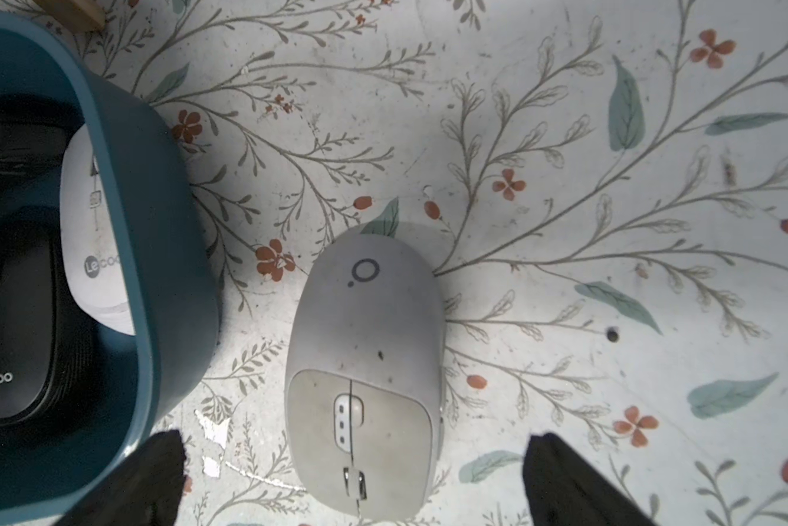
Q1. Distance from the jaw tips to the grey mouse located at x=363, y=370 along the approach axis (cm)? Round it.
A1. 4 cm

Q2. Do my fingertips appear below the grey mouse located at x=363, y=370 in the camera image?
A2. yes

